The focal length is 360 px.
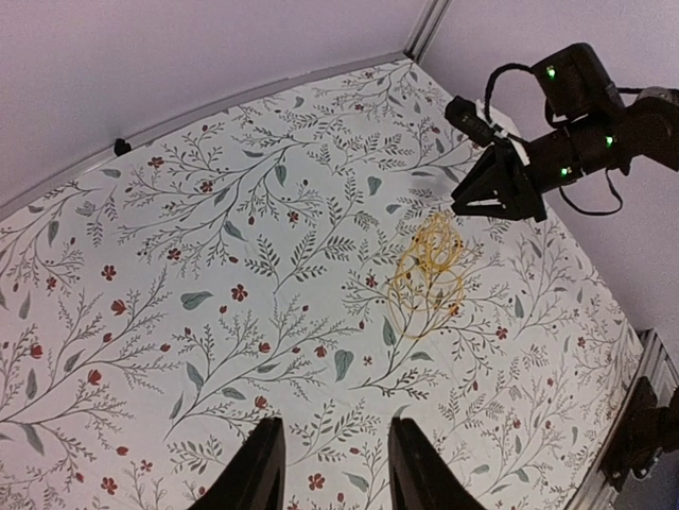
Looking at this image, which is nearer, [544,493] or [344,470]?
[344,470]

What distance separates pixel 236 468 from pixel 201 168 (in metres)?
0.391

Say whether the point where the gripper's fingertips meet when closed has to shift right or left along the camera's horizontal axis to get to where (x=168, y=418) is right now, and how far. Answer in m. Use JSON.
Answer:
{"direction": "left", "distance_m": 0.155}

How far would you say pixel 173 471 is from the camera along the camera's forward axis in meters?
0.264

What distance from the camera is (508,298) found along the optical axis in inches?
17.20

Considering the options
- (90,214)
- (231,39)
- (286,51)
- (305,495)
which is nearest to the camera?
(305,495)

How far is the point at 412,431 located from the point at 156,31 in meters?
0.424

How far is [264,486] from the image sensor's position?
0.243ft

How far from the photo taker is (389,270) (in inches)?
16.07

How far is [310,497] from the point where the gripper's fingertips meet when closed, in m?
0.264

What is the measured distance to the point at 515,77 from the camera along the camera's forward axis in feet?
1.739

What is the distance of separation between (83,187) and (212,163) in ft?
0.539

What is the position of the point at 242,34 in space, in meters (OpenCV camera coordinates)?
(-0.119, -0.274, 0.395)

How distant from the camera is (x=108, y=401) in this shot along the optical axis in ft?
0.898

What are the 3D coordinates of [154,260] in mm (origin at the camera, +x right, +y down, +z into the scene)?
(-189, 11, 344)

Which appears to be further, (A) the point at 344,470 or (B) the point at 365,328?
(B) the point at 365,328

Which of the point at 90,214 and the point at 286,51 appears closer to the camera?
the point at 90,214

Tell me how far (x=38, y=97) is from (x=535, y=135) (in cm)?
72.8

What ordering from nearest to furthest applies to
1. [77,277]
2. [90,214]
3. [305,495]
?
[305,495]
[77,277]
[90,214]

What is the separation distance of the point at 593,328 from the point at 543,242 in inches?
6.34

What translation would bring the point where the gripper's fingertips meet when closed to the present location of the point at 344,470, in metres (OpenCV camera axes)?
(0.008, 0.159, 0.210)

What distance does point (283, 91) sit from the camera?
491 mm

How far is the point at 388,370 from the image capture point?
0.358 meters

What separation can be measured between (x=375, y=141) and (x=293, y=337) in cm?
29.2

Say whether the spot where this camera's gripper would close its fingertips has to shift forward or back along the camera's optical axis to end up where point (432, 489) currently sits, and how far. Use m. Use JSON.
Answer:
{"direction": "back", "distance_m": 0.034}

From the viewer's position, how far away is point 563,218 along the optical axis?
58.0cm

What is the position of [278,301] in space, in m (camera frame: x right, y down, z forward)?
(-0.058, 0.052, 0.361)
